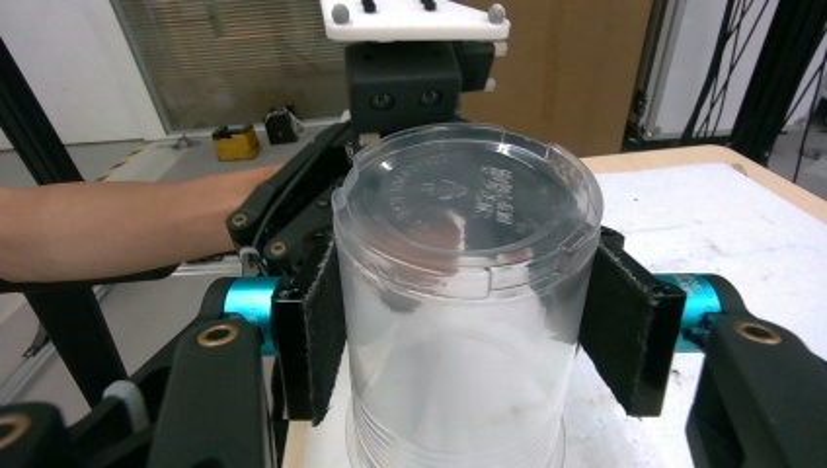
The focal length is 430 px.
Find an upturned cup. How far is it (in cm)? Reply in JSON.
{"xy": [467, 293], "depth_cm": 7.4}
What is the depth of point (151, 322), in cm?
123.3
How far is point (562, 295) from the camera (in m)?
0.081
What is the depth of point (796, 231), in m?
0.418
